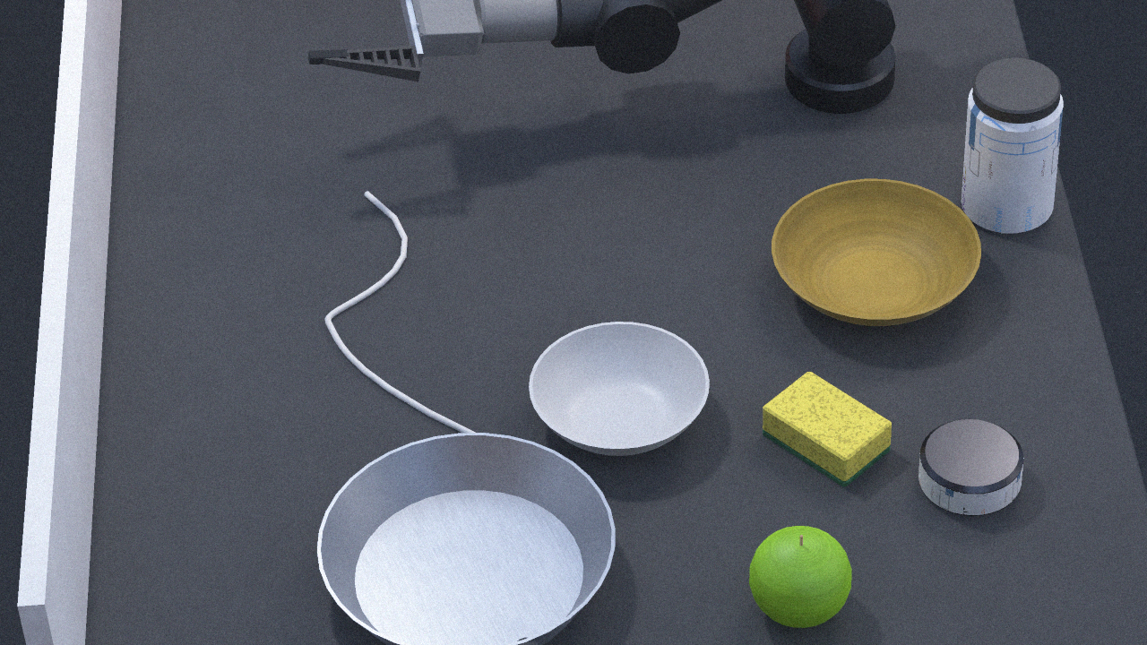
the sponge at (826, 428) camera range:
9 feet
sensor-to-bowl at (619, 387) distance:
9 feet
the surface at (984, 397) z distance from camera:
9 feet
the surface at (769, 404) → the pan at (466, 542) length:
1 foot
